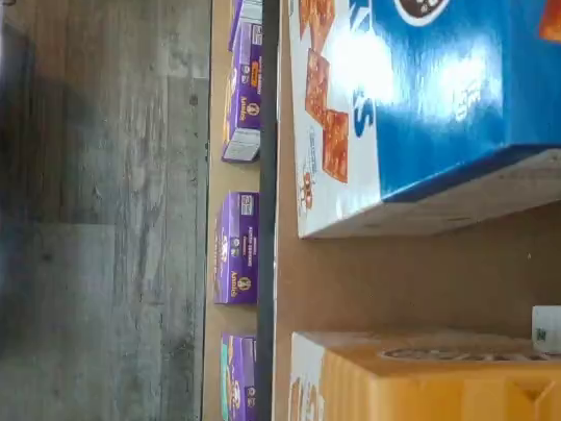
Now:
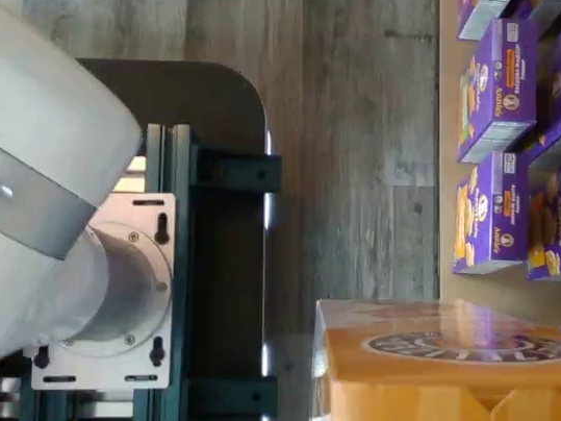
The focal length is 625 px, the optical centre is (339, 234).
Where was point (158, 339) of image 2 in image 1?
out of view
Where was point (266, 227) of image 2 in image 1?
out of view
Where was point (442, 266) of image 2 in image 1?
[212, 154]
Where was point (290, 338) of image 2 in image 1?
[51, 228]
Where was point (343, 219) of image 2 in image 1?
[112, 107]
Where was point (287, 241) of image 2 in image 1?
[48, 127]
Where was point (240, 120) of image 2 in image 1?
out of view
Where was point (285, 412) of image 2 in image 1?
[44, 303]
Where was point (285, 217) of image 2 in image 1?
[46, 102]
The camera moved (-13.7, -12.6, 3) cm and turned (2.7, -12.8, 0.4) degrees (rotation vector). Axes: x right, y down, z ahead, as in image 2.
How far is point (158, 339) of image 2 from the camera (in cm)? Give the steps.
In image 1: out of view, so can't triangulate
Depth ≈ 60.5 cm
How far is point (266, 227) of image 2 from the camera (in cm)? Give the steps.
In image 1: out of view, so can't triangulate
Depth ≈ 72.7 cm
